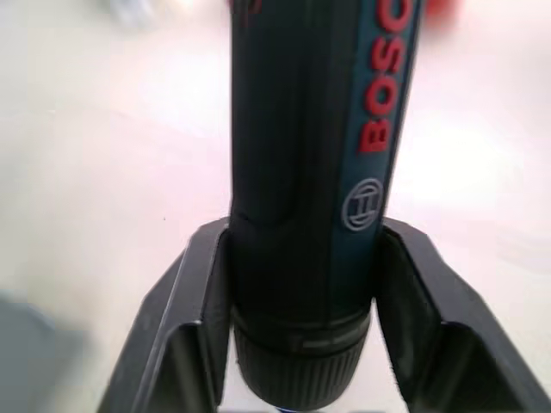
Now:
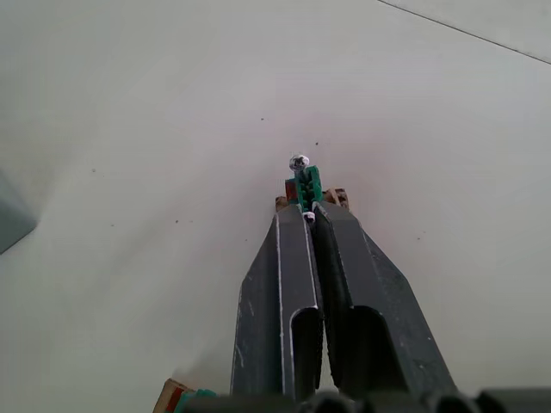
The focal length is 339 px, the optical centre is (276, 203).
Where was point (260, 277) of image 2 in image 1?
on the gripper
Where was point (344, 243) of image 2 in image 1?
on the gripper
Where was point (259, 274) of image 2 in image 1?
on the gripper
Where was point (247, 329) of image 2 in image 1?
on the gripper
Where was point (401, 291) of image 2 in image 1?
on the gripper
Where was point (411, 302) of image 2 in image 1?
on the gripper
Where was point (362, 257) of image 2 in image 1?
on the gripper
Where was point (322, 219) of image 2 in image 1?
on the gripper
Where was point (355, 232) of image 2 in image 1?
on the gripper
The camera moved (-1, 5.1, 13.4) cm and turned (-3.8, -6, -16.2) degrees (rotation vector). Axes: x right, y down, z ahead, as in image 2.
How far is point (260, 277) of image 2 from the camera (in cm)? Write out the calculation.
Same point in image 1: it moves with the camera, so can't triangulate
Depth by eye ≈ 6.8 cm
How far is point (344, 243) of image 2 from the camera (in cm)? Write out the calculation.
Same point in image 1: it moves with the camera, so can't triangulate
Depth by eye ≈ 7.1 cm
